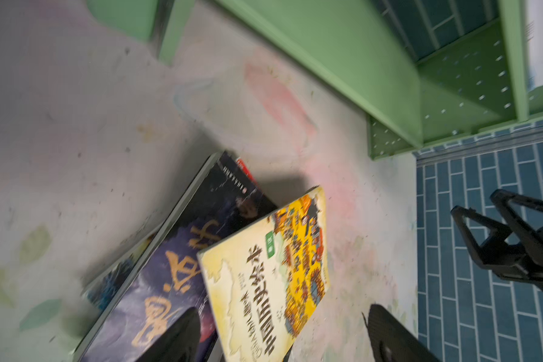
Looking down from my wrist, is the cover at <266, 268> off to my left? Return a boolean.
true
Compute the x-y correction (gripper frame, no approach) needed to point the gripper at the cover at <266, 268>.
left by 2.2 centimetres, down by 9.6 centimetres
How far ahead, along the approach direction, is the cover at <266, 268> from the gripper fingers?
11.5 centimetres
